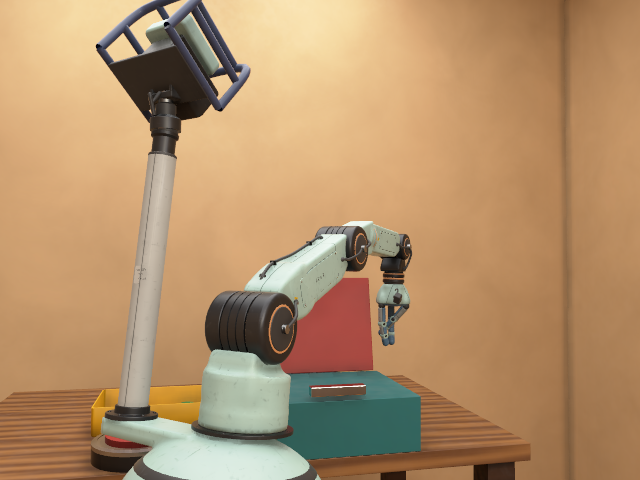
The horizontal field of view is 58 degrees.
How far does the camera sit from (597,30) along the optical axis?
2.486 m

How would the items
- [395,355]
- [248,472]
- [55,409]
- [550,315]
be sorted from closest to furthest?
[248,472] → [55,409] → [395,355] → [550,315]

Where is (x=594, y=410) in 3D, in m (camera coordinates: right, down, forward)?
(1.187, 0.737, 2.475)

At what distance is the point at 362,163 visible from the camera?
96.65 inches

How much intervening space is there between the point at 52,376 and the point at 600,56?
2587 mm

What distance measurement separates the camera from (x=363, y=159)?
2457 millimetres

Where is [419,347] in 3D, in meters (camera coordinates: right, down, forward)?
(0.432, 0.467, 2.485)

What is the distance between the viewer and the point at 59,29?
2.196 metres

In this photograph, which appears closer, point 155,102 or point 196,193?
point 155,102

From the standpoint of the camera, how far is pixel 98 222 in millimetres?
2204

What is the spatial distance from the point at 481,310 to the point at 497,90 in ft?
3.292

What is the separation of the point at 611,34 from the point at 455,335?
4.705ft

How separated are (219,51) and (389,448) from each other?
0.888 metres

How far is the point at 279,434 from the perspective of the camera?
0.890m

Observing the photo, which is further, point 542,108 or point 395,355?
point 542,108

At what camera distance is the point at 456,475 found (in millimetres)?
2504

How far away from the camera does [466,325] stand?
8.331 ft

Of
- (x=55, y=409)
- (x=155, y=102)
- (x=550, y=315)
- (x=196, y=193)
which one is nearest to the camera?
(x=155, y=102)

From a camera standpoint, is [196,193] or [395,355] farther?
[395,355]

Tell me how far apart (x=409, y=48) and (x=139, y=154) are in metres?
1.245

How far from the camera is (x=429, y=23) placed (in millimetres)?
2549

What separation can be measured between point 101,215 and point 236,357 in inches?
59.40

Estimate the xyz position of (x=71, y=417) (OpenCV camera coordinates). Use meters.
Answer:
(-0.656, 0.469, 1.511)
